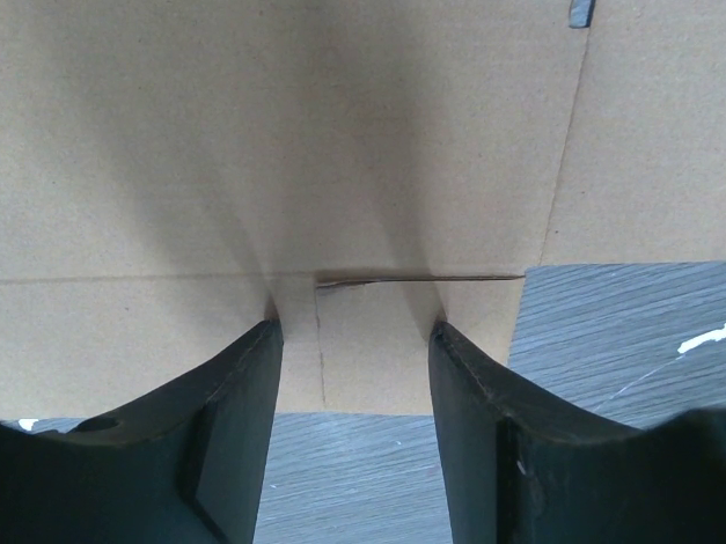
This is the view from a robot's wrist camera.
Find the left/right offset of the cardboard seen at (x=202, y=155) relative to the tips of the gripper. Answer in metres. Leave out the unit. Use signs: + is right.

-0.034

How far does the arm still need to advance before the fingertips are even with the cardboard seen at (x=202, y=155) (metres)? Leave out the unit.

0.014

